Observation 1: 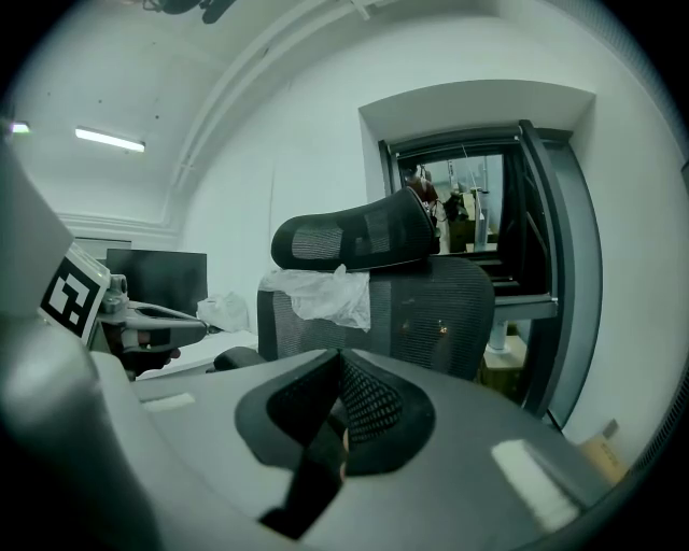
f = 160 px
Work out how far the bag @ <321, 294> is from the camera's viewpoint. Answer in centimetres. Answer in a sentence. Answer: From where the picture was taken, the bag @ <321, 294> is about 32.4cm away.
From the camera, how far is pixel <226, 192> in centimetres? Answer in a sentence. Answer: Measured from the camera, pixel <226, 192> is 117.4cm away.
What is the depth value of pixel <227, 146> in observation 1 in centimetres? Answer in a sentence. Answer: Pixel <227, 146> in observation 1 has a depth from the camera of 136.9cm.
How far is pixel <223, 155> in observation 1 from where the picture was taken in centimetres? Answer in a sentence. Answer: The depth of pixel <223, 155> in observation 1 is 140.0cm.
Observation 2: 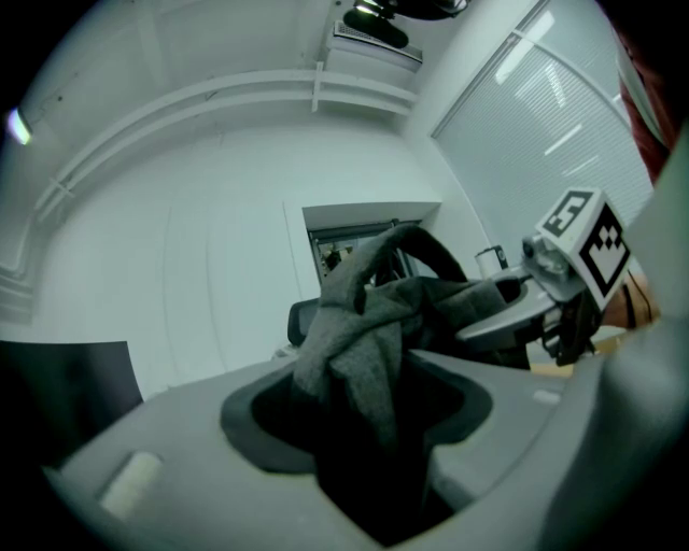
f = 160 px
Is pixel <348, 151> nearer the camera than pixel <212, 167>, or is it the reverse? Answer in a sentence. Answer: Between pixel <348, 151> and pixel <212, 167>, the one more in the foreground is pixel <212, 167>.
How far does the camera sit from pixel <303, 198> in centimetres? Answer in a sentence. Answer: The image puts pixel <303, 198> at a depth of 88.5cm.
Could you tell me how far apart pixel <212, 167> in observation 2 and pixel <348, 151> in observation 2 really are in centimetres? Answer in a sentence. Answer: The actual distance between pixel <212, 167> in observation 2 and pixel <348, 151> in observation 2 is close to 101.4cm.
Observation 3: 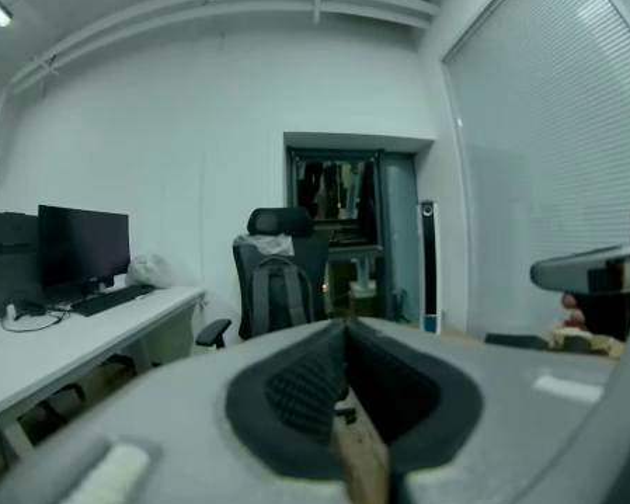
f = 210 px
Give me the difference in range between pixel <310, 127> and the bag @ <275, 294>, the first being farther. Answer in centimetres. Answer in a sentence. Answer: The depth of pixel <310, 127> exceeds that of the bag @ <275, 294> by 34.5cm.
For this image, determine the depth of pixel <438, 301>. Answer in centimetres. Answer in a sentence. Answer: The distance between the lens and pixel <438, 301> is 98.2cm.
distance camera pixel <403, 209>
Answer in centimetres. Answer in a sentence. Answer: Measured from the camera, pixel <403, 209> is 172.6cm away.
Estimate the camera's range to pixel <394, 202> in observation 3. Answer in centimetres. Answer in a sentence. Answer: Relative to the camera, pixel <394, 202> in observation 3 sits at a depth of 171.9cm.
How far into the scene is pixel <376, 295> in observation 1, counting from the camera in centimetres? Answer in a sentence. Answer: From the lens, pixel <376, 295> in observation 1 is about 27.9cm away.
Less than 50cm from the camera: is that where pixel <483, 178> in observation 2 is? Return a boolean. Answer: false
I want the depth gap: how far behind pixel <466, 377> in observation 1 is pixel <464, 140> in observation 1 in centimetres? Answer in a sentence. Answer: From the camera, pixel <464, 140> in observation 1 is more distant than pixel <466, 377> in observation 1 by 34.5cm.
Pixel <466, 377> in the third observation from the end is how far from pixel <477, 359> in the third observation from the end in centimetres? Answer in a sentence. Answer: From pixel <477, 359> in the third observation from the end to pixel <466, 377> in the third observation from the end it is 3.0cm.
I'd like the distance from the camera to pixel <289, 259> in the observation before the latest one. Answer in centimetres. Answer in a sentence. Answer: Pixel <289, 259> in the observation before the latest one is at a depth of 78.2cm.
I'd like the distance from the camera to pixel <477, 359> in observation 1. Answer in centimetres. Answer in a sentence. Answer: From the lens, pixel <477, 359> in observation 1 is about 17.7cm away.
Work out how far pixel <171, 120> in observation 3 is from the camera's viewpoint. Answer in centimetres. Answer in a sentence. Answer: The distance between the lens and pixel <171, 120> in observation 3 is 121.1cm.
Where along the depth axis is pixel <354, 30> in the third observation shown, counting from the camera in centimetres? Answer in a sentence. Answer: Pixel <354, 30> in the third observation shown has a depth from the camera of 118.7cm.
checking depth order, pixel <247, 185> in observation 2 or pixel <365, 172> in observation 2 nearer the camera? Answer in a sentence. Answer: Checking pixel <247, 185> in observation 2 against pixel <365, 172> in observation 2, the one with less depth is pixel <247, 185> in observation 2.
